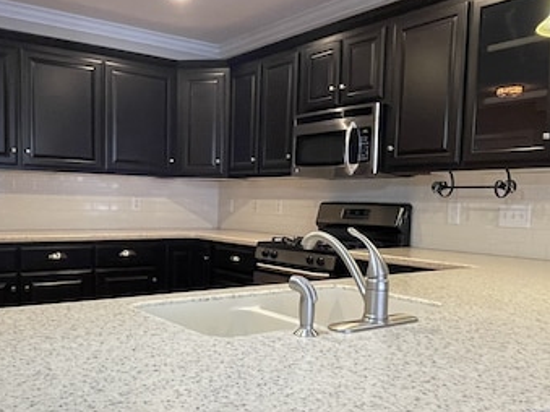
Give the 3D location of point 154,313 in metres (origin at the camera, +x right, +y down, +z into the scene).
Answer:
(-0.31, 0.28, 1.42)

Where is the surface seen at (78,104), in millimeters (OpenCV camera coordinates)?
(-1332, -679, 3834)

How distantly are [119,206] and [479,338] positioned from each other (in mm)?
3613

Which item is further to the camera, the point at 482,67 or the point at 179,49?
the point at 179,49

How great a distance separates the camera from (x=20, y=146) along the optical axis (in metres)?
3.61

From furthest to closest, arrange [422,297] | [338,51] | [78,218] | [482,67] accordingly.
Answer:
[78,218] > [338,51] > [482,67] > [422,297]

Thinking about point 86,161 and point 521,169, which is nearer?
point 521,169

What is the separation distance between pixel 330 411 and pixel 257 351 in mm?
282

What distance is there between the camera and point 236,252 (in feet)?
12.0

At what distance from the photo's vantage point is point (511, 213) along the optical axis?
2871 millimetres

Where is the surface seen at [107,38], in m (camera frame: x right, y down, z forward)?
(-1.22, -1.21, 4.17)

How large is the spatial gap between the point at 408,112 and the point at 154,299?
6.55 feet

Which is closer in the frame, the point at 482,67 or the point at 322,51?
the point at 482,67

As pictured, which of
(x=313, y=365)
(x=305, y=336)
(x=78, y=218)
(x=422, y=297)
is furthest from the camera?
(x=78, y=218)

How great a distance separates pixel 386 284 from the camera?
47.0 inches

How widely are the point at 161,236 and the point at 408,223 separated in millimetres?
1620

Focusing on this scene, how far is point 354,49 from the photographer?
3.31 metres

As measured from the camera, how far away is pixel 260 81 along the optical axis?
3.97 metres

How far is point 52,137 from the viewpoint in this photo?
3.73m

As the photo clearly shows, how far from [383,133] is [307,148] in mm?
576

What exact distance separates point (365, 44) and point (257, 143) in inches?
42.0

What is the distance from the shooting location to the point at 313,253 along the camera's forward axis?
9.98 feet

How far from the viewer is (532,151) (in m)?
2.48
